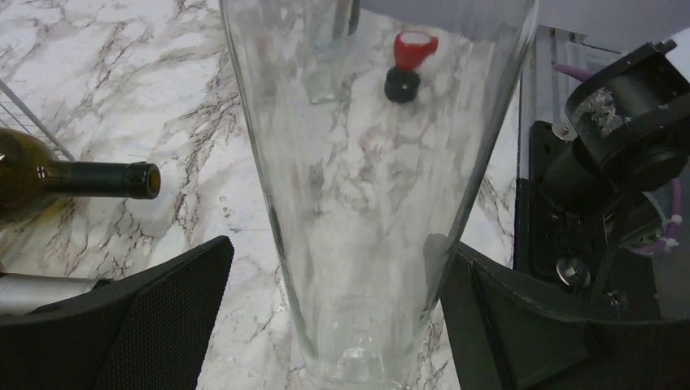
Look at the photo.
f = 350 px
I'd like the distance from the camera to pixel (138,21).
The depth of pixel (138,21) is 45.6 centimetres.
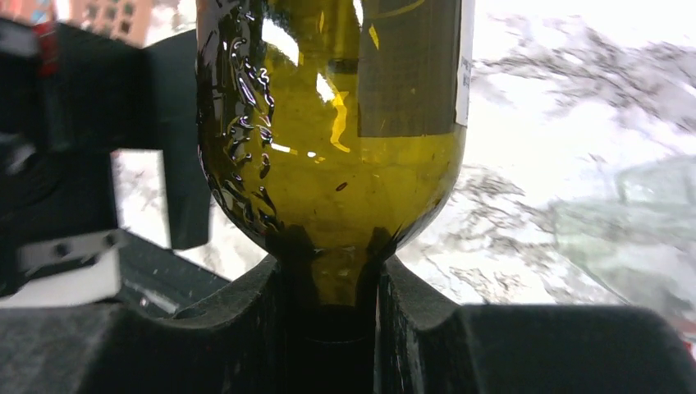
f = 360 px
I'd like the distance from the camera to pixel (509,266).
The depth of pixel (509,266) is 33.9 centimetres.
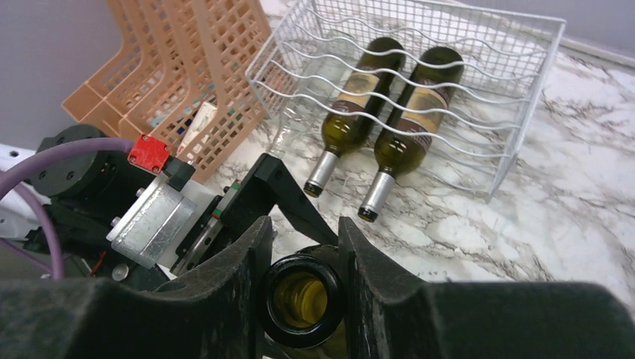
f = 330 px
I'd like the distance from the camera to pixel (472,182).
The depth of pixel (472,182) is 48.3 centimetres.
